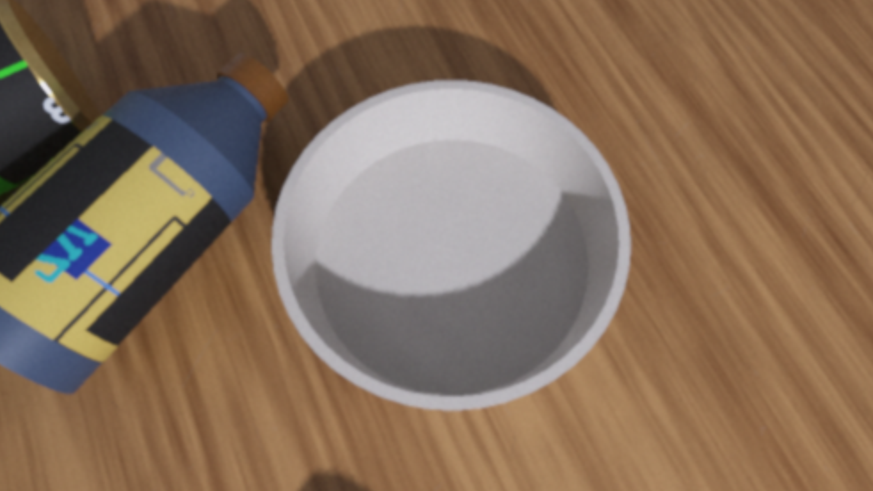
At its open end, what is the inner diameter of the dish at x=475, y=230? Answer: 13.9 centimeters.
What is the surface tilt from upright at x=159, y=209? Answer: 42 deg.
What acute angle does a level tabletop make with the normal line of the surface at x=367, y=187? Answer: 90 deg.
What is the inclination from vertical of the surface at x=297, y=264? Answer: 10 deg.
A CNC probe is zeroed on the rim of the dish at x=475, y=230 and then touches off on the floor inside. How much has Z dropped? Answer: 3.4 centimeters.
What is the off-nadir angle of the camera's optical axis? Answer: 22 deg.
